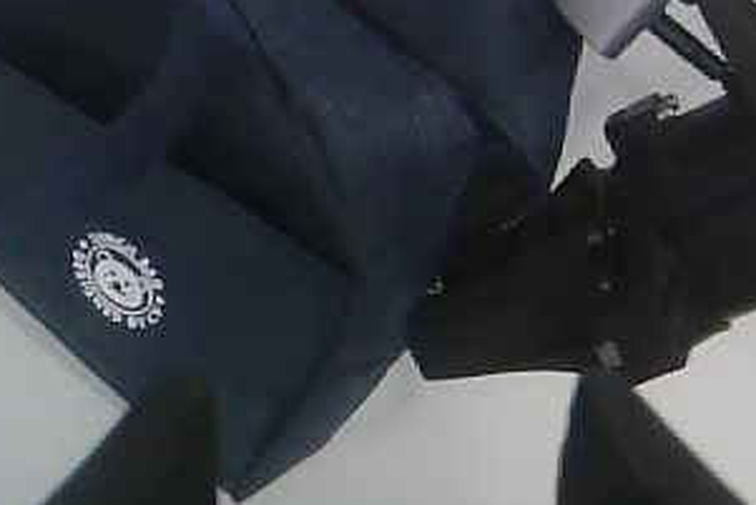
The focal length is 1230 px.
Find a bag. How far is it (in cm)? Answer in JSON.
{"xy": [146, 26], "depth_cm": 30.2}
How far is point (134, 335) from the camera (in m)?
0.36
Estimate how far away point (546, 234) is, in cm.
32.6
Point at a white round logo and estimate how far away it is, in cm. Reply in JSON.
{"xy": [119, 277], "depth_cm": 35.3}
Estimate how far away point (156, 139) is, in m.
0.30
